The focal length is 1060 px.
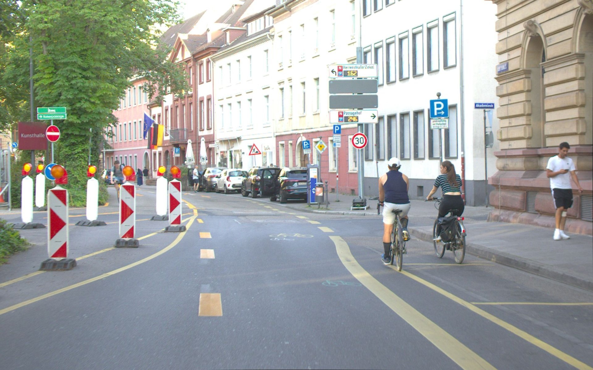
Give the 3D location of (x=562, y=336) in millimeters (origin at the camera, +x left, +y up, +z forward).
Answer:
(-2458, -1420, 9699)

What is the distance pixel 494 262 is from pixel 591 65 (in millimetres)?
5564

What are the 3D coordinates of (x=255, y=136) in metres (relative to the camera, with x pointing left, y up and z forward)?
(2.80, 3.18, 75.78)

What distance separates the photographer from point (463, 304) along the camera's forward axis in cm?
1190

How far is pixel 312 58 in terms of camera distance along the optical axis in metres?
62.3

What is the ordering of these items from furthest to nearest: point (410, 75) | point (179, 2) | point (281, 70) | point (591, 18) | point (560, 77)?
point (281, 70) → point (410, 75) → point (179, 2) → point (560, 77) → point (591, 18)

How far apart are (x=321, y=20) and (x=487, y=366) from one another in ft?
175

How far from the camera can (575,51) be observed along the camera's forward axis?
21.4m

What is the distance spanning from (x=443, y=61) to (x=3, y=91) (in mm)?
37277

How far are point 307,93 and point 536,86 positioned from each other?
130ft

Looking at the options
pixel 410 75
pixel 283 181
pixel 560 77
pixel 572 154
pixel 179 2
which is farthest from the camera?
pixel 283 181

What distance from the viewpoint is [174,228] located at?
2473cm

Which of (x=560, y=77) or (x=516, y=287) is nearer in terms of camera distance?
(x=516, y=287)

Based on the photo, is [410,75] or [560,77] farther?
[410,75]

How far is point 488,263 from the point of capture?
17323mm

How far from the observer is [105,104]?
4010cm

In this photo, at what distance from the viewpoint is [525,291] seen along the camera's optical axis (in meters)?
13.3

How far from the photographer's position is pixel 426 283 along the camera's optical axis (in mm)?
14060

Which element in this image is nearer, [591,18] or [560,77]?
[591,18]

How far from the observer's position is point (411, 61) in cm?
4623

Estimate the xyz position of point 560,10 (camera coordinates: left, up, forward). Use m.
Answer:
(-5.63, 3.61, 22.41)

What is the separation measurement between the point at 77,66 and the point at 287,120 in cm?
3047

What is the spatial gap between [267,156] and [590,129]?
52796mm
